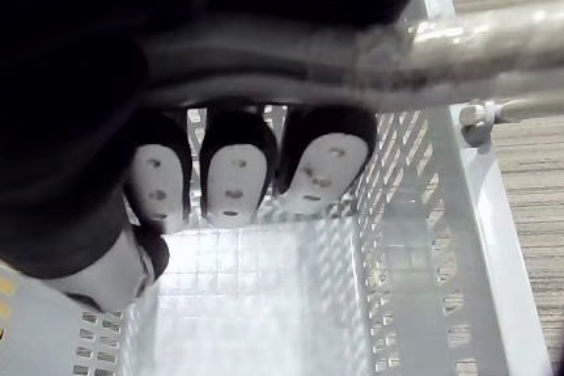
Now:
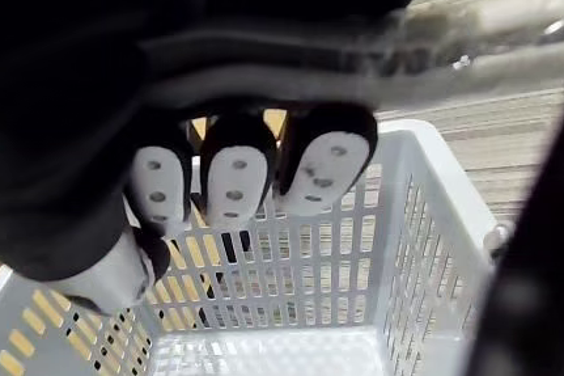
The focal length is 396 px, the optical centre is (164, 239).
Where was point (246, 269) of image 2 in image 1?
hidden
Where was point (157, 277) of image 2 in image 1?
on the gripper
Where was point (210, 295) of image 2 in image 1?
hidden
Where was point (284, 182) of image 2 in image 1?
on the gripper
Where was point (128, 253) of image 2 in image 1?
on the gripper
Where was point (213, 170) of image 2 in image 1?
on the gripper
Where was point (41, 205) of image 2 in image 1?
on the gripper
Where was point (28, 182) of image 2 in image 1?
on the gripper
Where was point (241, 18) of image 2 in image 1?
on the gripper
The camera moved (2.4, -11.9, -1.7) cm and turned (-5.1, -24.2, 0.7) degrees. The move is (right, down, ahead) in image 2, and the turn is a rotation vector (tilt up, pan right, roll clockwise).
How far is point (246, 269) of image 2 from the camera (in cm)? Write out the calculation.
Match in image 1: hidden, so can't triangulate
Depth by eye ≈ 33.2 cm
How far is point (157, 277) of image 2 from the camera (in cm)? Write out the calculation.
Match in image 1: it moves with the camera, so can't triangulate
Depth by eye ≈ 12.0 cm
